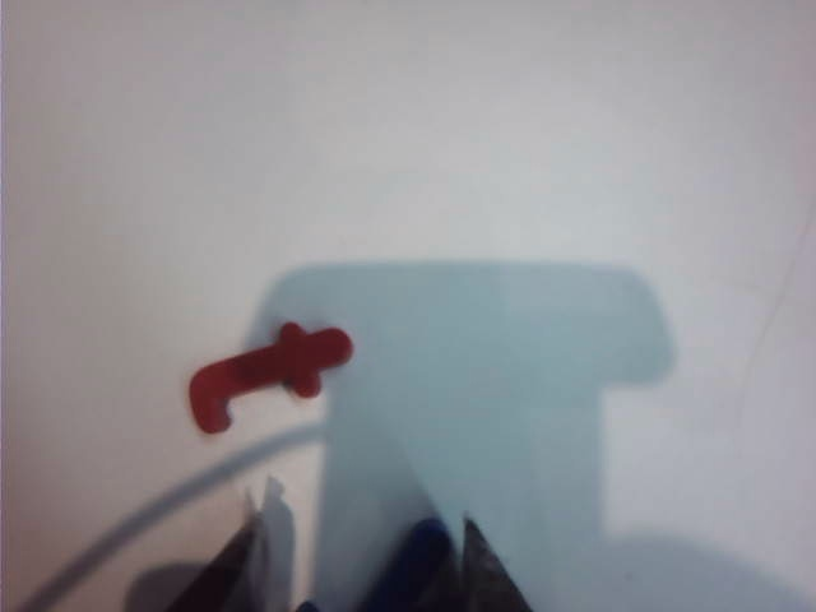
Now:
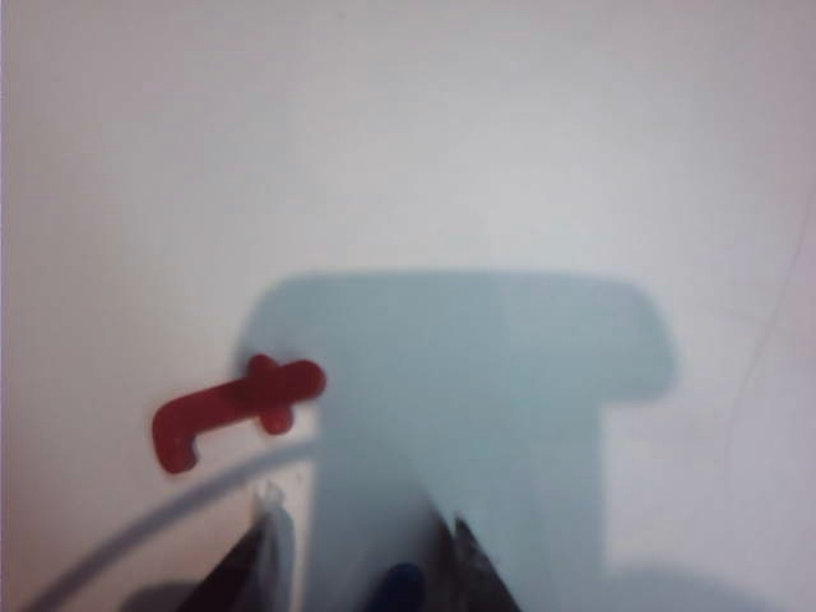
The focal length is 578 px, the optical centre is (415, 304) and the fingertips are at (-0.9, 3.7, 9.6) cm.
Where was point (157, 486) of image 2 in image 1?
[194, 447]
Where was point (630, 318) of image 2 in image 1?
[630, 306]
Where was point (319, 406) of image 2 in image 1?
[337, 382]
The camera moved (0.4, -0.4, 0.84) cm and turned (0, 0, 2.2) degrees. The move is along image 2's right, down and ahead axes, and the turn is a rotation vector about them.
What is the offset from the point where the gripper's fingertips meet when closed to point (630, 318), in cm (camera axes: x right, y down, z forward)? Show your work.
In image 1: (630, 306)
Lens distortion: small
Without the rotation = (630, 306) rotated by (0, 0, -2.2) degrees = (630, 298)
Shift in y = 298 - 318 = -20 px
Pixels from centre = 298 - 304 = -6 px
Depth = (focal length * move down - pixels from centre * move ahead) / shift = (578 * (-0.4) - (-6) * 0.84) / (-20) = (-231.2 - (-5.04)) / (-20) = -226.16 / (-20) = 11.3 cm
Right of the camera = (x - centre x) * depth / focal length = (630 - 415) * 11.3 / 578 = 4.2 cm
Down from the camera = (y - centre y) * depth / focal length = (318 - 304) * 11.3 / 578 = 0.3 cm
From the fingertips = (right, down, depth) - fingertips = (4.2, 0.3, 11.3) - (-0.9, 3.7, 9.6) = (5.1, -3.4, 1.7) cm
Between the fingers? no
